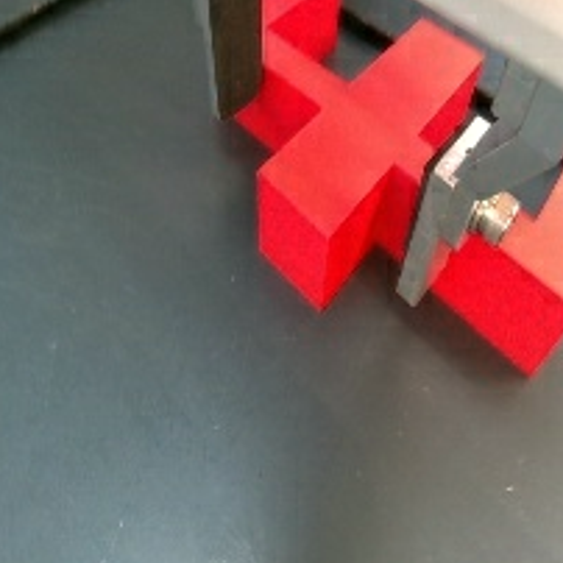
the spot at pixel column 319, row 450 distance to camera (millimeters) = 131
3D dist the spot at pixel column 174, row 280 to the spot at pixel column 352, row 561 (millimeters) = 89
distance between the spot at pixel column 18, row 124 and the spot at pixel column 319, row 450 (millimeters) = 167
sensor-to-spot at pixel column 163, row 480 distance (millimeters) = 126
